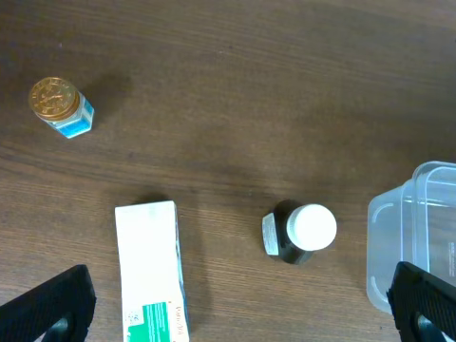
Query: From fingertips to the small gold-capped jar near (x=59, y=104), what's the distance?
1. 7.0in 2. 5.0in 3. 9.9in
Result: 3
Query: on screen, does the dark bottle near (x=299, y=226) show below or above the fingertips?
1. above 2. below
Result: 1
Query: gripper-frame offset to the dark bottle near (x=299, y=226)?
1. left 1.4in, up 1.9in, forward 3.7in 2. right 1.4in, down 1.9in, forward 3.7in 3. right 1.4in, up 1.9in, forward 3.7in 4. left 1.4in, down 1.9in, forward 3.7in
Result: 2
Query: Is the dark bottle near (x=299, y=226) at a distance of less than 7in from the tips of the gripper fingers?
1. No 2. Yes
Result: 2
